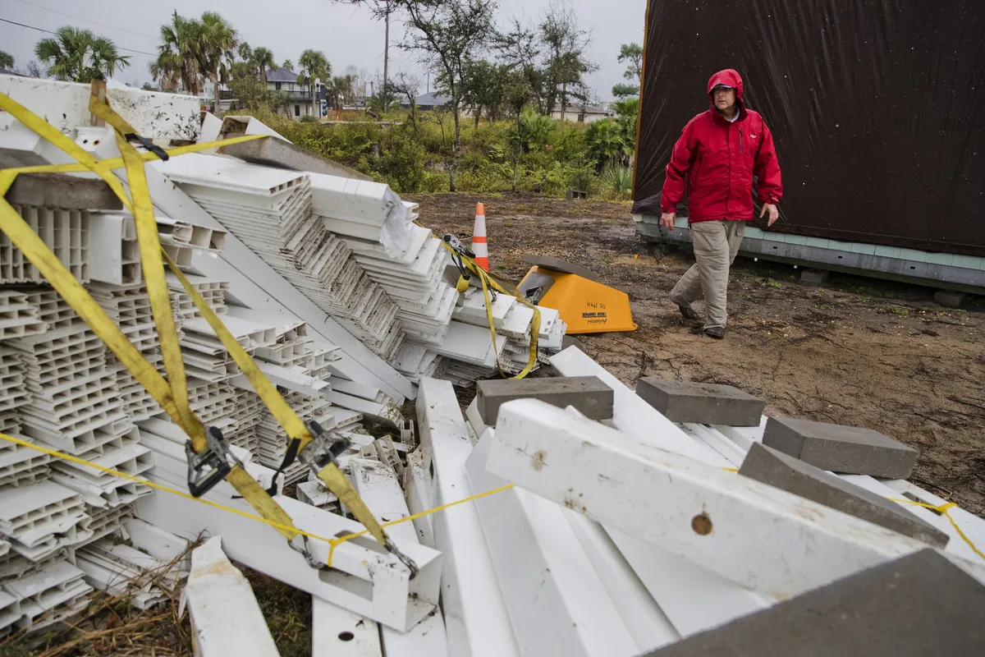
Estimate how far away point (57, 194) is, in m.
1.83
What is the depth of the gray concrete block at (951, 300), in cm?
726.2
